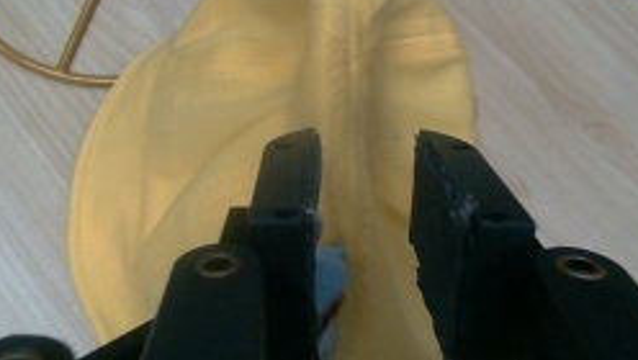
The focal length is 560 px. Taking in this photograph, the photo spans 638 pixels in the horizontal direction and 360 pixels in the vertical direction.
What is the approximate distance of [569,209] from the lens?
0.929 ft

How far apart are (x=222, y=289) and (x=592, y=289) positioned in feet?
0.14

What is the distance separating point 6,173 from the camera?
24.2 centimetres

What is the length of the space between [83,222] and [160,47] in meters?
0.09

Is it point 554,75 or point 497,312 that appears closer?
point 497,312

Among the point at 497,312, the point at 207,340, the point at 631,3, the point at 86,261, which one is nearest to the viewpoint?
the point at 207,340

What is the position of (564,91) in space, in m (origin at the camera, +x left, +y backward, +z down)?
(-0.134, -0.306, -0.049)

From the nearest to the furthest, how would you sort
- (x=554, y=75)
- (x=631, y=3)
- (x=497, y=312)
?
(x=497, y=312)
(x=554, y=75)
(x=631, y=3)

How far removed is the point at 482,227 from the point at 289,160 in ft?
0.11

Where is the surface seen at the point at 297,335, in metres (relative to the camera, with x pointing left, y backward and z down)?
(0.003, -0.080, 0.022)

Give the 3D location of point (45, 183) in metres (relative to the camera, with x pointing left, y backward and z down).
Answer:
(0.121, -0.244, 0.002)

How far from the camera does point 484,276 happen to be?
0.08m

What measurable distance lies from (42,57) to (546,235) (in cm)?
25.8

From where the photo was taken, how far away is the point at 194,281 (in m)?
0.07

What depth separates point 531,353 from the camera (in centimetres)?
7.4

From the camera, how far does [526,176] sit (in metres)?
0.28

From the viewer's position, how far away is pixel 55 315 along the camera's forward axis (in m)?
0.23

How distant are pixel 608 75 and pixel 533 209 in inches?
3.88

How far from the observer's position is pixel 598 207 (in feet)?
0.94

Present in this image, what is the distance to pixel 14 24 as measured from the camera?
0.26 meters

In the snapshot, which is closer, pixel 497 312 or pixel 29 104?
pixel 497 312

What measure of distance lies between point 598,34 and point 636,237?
0.12 m

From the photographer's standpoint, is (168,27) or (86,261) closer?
(86,261)
